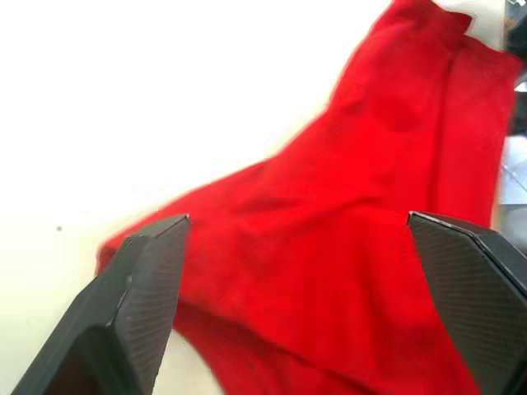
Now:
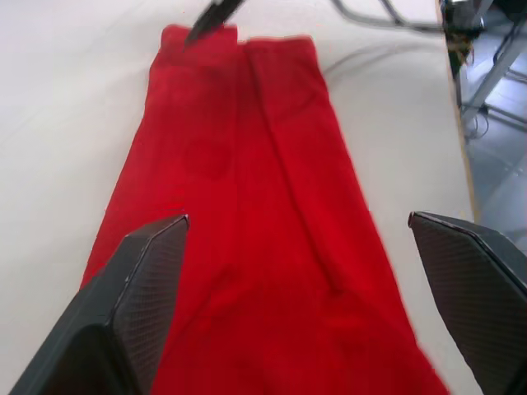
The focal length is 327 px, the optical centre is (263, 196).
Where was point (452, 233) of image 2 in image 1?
on the gripper
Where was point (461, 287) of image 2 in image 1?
on the gripper
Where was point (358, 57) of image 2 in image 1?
out of view
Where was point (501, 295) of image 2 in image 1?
on the gripper
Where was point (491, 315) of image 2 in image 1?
on the gripper
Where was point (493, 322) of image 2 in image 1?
on the gripper
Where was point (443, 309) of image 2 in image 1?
on the gripper
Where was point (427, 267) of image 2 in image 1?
on the gripper
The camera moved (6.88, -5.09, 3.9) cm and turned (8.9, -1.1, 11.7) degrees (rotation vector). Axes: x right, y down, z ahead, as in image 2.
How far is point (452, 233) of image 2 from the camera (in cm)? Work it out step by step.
Same point in image 1: it moves with the camera, so can't triangulate
Depth by eye ≈ 7.9 cm
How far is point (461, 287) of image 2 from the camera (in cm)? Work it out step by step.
Same point in image 1: it moves with the camera, so can't triangulate
Depth by eye ≈ 7.5 cm
